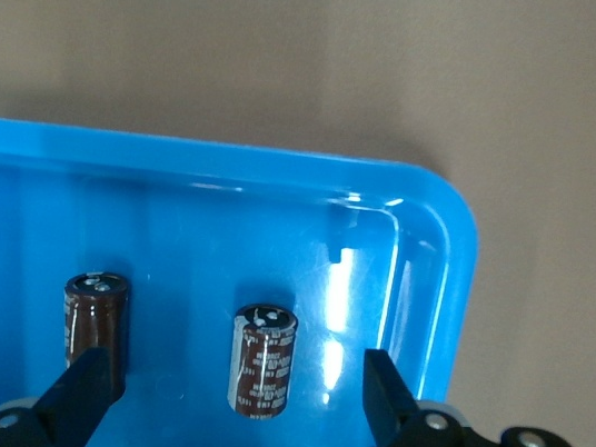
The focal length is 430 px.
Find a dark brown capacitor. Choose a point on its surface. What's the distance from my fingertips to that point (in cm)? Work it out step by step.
Where the fingertips would meet: pixel (236, 372), depth ≈ 16.4 cm
Dark brown capacitor: pixel (262, 360), depth ≈ 19.3 cm
Forward = object depth - fingertip depth = 19.3 - 16.4 = 2.9 cm
Right of the fingertips ≈ 1.0 cm
Down from the fingertips ≈ 0.6 cm
Total distance = √(forward² + right² + down²) = √(2.9² + 1.0² + 0.6²) = 3.1 cm
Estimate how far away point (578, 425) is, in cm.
22.0
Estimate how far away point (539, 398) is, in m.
0.22
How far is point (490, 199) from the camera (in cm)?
20.1
